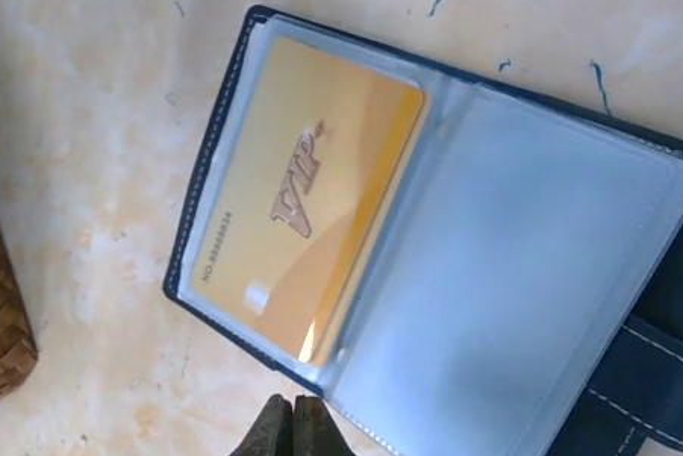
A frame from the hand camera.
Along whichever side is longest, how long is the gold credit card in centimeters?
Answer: 8.5 centimeters
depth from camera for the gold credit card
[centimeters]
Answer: 18.8 centimeters
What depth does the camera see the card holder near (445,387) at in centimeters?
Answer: 17.0 centimeters
